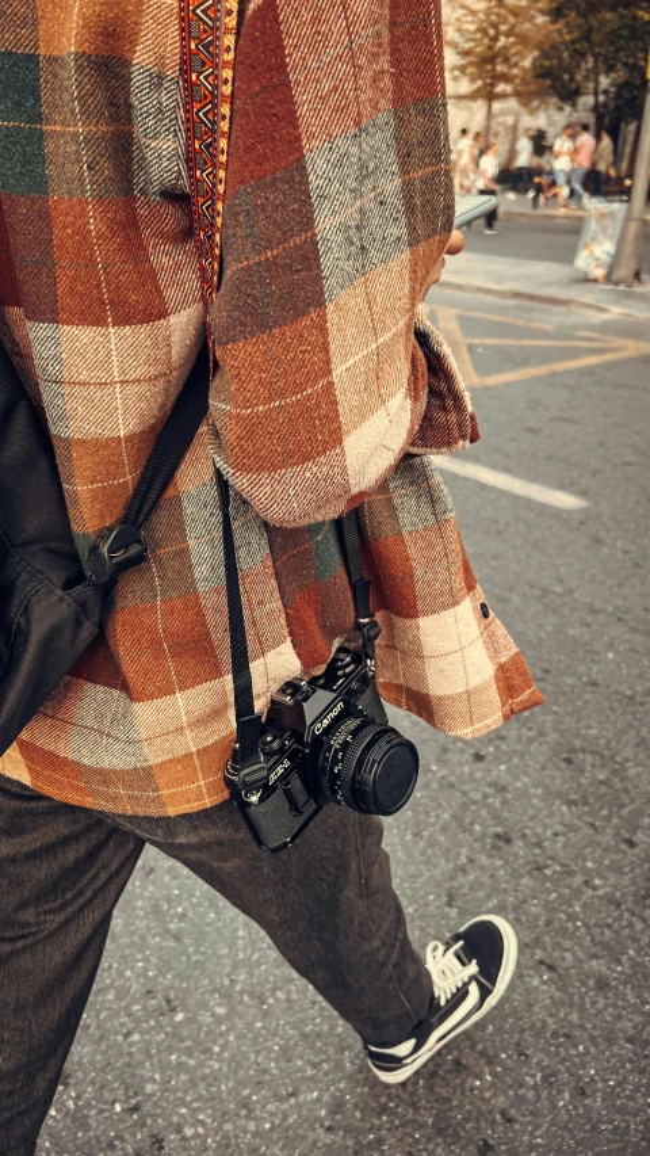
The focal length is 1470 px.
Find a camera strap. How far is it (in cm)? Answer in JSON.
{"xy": [241, 664], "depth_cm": 90.6}
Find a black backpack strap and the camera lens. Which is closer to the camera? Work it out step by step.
Black backpack strap: at (153, 479), depth ≈ 86.2 cm
Camera lens: at (367, 766), depth ≈ 95.4 cm
Depths: 86.2 < 95.4
Closer to the camera: black backpack strap
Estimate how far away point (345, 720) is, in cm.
98.1
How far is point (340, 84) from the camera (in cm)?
77.6
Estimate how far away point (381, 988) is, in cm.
118.7
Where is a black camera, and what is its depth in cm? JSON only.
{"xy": [325, 754], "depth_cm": 96.0}
